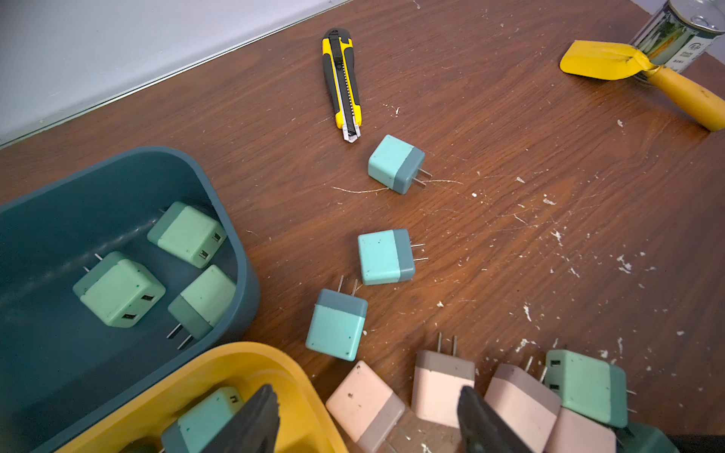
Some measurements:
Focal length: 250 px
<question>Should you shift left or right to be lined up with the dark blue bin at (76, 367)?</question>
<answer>left</answer>
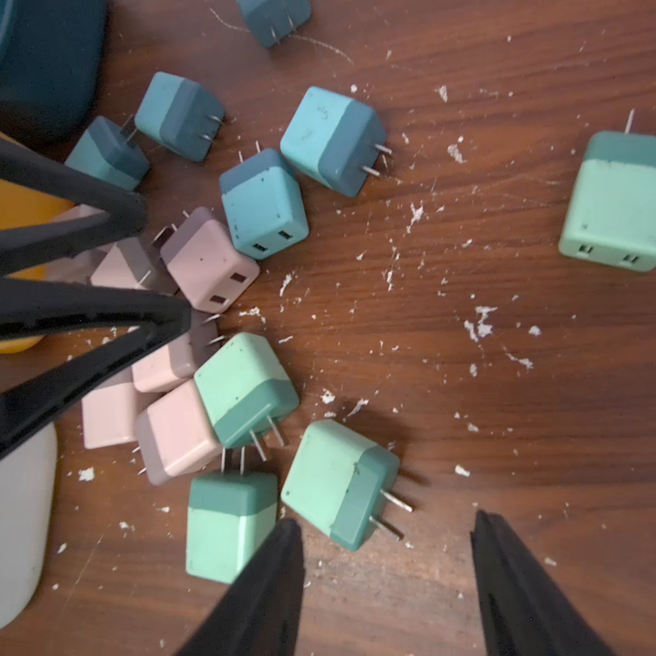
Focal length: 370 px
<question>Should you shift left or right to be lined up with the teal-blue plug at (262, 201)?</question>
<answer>left</answer>
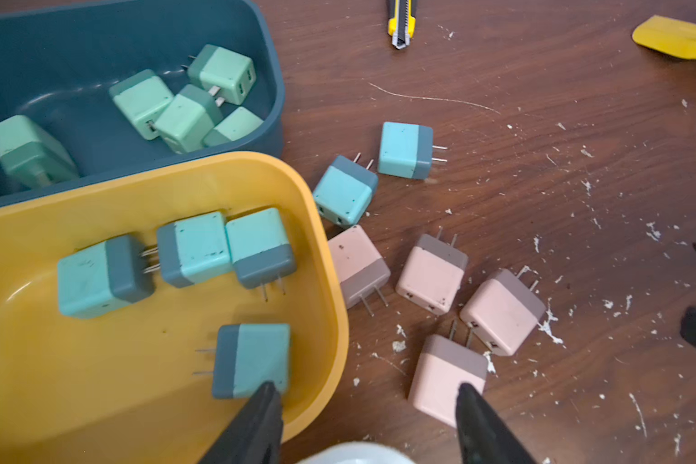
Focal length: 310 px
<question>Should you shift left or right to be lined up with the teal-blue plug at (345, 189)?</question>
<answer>left</answer>
